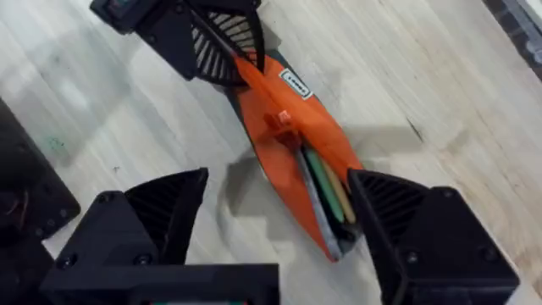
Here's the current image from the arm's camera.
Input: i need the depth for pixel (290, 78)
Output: 30.7 cm
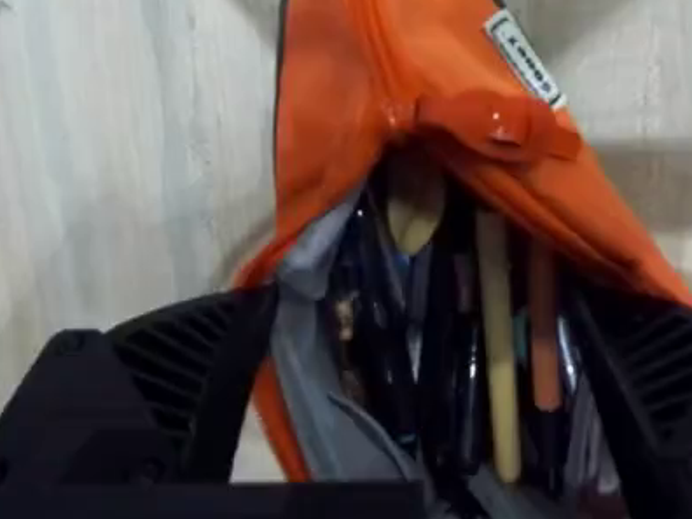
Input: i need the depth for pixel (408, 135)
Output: 19.3 cm
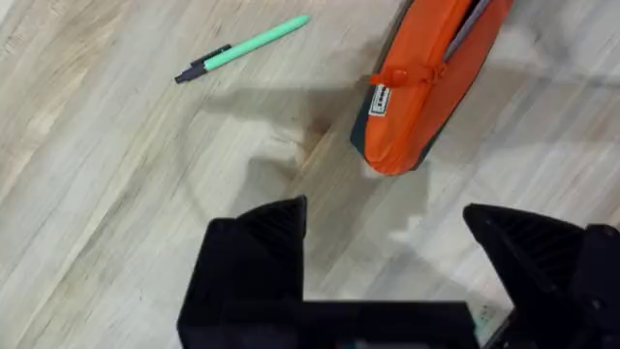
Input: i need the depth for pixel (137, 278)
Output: 38.1 cm
